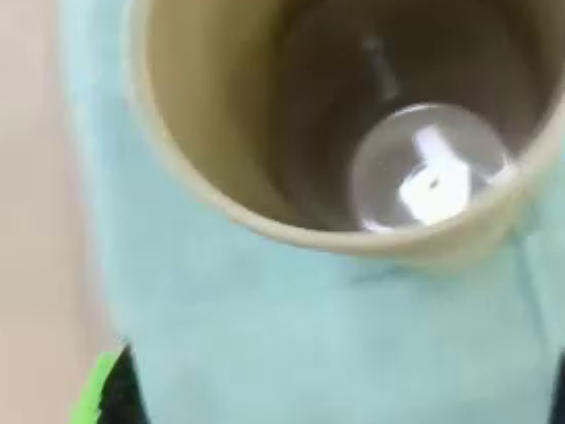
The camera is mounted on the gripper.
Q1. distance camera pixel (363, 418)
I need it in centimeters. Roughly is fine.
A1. Roughly 27 centimeters from the viewpoint.

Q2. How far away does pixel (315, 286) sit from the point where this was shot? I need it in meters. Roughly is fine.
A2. Roughly 0.29 meters from the viewpoint.

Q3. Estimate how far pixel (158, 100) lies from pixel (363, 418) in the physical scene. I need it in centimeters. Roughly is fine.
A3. Close to 18 centimeters.

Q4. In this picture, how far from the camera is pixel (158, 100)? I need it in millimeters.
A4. Somewhere near 136 millimeters.

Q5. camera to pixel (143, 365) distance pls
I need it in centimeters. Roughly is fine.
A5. I'd estimate 29 centimeters.

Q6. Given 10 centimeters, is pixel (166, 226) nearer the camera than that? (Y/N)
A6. N

